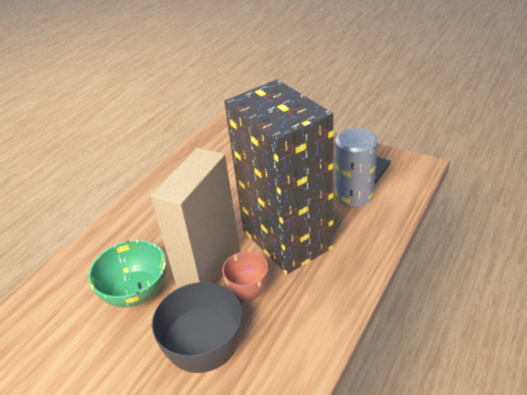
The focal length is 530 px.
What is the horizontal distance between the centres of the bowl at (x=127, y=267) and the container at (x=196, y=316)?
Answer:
15 cm
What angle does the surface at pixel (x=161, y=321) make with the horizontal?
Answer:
81 deg
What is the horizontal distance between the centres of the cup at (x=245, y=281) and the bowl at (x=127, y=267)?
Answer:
17 cm
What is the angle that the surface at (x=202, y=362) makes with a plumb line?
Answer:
7 deg
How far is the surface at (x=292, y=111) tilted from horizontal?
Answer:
0 deg
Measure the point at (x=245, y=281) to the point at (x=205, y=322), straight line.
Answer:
9 cm
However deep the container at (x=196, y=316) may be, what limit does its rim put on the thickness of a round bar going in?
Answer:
11 cm
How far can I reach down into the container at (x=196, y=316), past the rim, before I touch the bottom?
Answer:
5 cm
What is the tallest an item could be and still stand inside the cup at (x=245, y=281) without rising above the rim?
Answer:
4 cm
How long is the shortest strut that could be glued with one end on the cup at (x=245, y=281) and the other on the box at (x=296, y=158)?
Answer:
3 cm
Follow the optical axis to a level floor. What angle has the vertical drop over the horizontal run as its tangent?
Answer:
40 deg
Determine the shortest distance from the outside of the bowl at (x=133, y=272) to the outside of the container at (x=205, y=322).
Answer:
3 cm
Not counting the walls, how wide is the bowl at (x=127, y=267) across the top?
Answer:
11 cm
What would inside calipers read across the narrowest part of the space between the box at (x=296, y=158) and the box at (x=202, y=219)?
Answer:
3 cm
